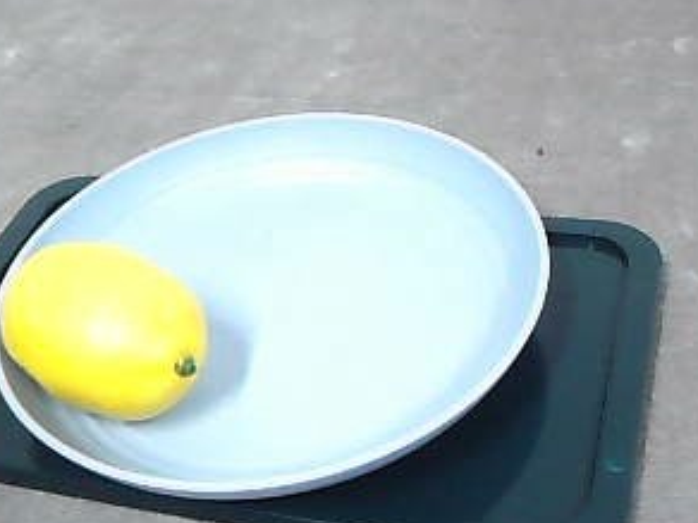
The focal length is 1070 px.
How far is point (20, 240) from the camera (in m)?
0.46
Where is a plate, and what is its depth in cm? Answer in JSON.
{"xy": [362, 256], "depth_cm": 41.6}
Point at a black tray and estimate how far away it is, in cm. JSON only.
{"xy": [519, 488], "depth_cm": 33.8}
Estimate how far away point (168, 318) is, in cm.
34.6
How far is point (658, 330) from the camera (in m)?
0.39
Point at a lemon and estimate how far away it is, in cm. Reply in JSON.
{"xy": [101, 323], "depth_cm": 33.9}
